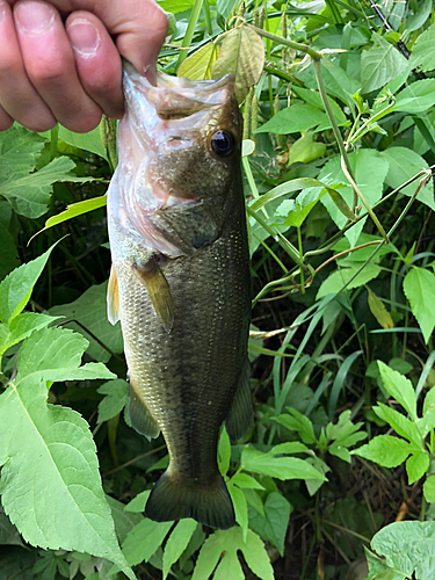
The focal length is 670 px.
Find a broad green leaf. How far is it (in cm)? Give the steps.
Position in the image: (362, 181)
Edges: (339, 227), (368, 149)
Apparent size = sqrt((368 - 339)^2 + (227 - 149)^2) = 83 px
Real size: about 5.5 cm
Distance from the camera = focal length * real size / apparent size = 670 * 5.5 / 83 = 44.4 cm
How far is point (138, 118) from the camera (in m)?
0.318
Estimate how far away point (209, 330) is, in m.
0.350
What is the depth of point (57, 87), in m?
0.295
